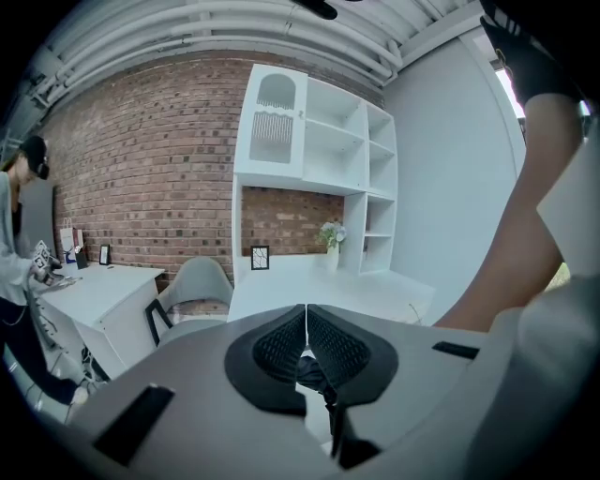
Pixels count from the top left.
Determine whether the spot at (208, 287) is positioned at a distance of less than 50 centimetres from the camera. No.
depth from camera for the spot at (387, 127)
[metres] 0.804 metres.
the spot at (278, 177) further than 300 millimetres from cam Yes.
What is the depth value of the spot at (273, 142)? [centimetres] 54.0 centimetres.
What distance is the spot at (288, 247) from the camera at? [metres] 0.956 metres.
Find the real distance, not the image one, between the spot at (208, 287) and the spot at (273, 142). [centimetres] 87.1 centimetres.
